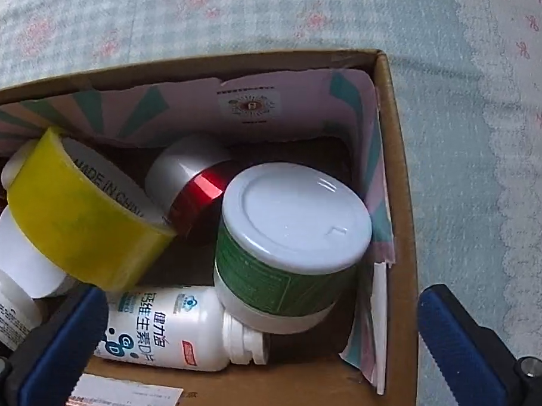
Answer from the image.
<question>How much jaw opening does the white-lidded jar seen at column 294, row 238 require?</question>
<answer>6.2 centimetres</answer>
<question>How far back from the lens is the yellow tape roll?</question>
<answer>14.9 centimetres</answer>
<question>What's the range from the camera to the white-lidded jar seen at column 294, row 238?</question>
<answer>14.8 centimetres</answer>
